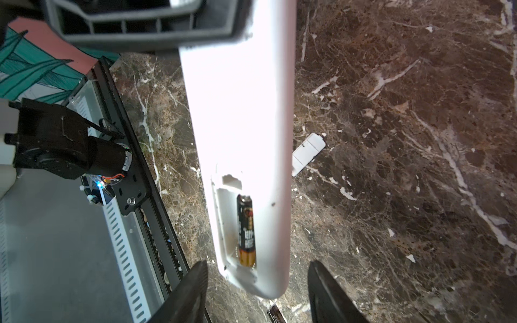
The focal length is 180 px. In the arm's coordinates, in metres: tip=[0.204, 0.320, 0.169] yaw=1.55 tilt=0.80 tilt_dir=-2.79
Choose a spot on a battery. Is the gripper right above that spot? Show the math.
Battery: at (245, 207)
Spot straight below the gripper: (257, 268)
Error right in the image ≈ 0.000 m
Error up in the image ≈ 0.029 m
Image right, in the arm's axes = (cos(yaw), sin(yaw)) = (cos(1.55), sin(1.55)) = (0.021, 1.000)
Image up, in the arm's axes = (-sin(yaw), cos(yaw)) = (-1.000, 0.021)
Move = error right × image right + error up × image up = 0.000 × (0.021, 1.000) + 0.029 × (-1.000, 0.021) = (-0.029, 0.001) m
New position = tip + move = (0.204, 0.320) + (-0.029, 0.001) = (0.175, 0.321) m
Length of the move = √((-0.029)² + 0.001²) = 0.029 m
Lined up (within 0.02 m)? 0.029 ≥ 0.02, so no
